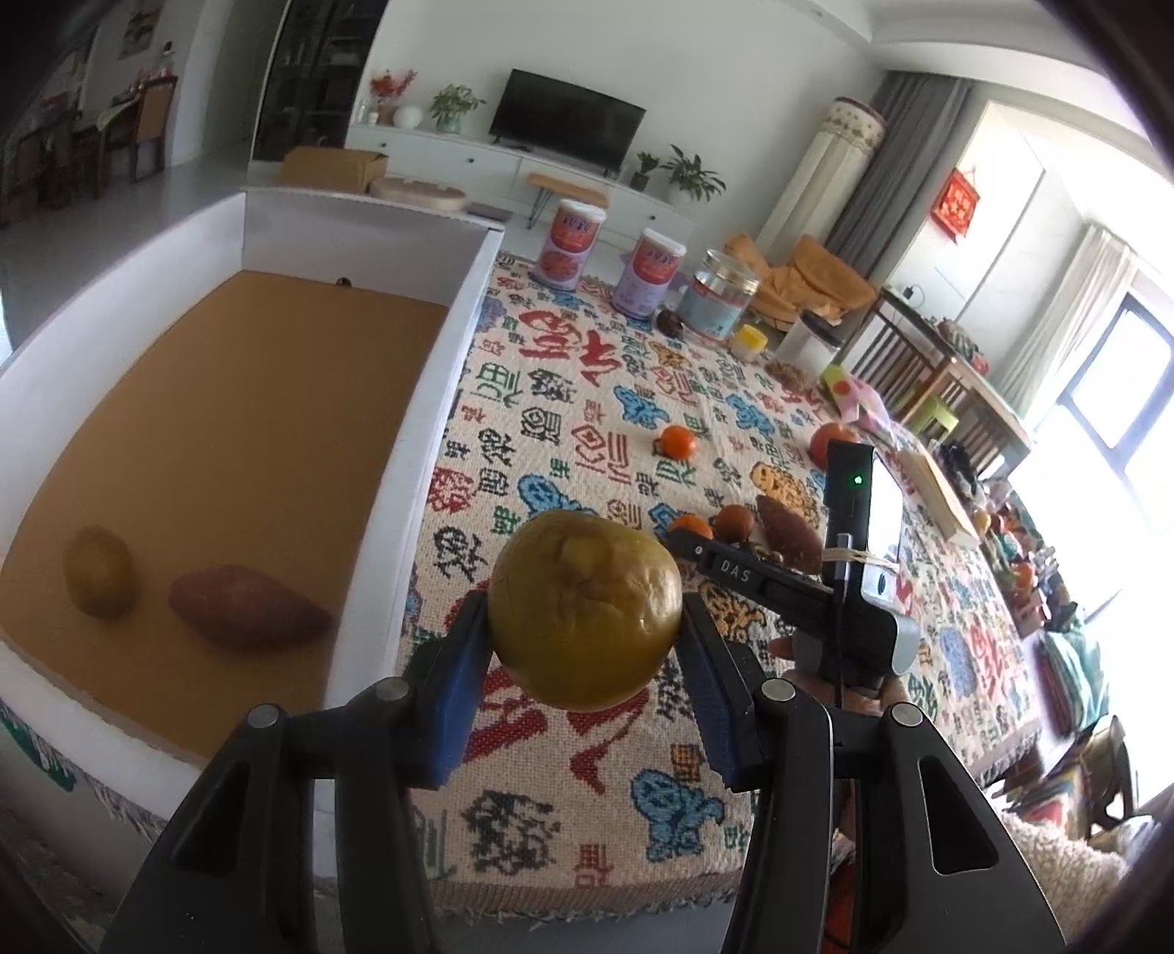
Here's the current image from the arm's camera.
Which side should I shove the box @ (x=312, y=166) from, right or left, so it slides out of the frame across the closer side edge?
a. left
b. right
b
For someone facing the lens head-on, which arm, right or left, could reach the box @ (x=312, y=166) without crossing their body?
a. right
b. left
a
